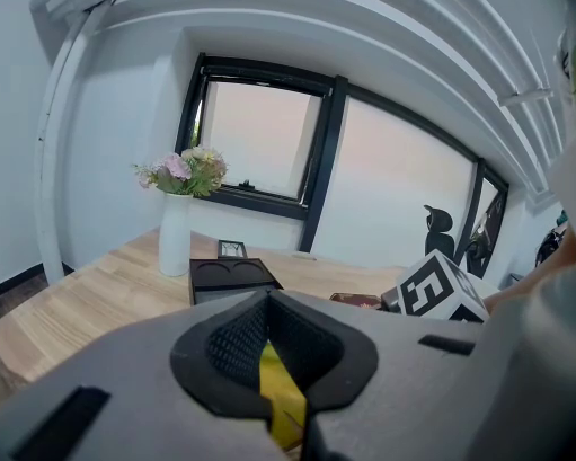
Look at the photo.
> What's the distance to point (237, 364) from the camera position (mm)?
From where the picture was taken, point (237, 364) is about 68 mm away.
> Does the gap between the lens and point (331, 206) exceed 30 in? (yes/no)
Yes.
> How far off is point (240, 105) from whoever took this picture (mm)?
The distance from the camera to point (240, 105) is 929 mm.
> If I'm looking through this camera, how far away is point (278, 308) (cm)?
The camera is separated from point (278, 308) by 9.4 cm.
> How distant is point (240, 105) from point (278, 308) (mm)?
The distance of point (278, 308) from point (240, 105) is about 1251 mm.
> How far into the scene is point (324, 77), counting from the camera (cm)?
The z-distance from the camera to point (324, 77) is 81.6 cm.
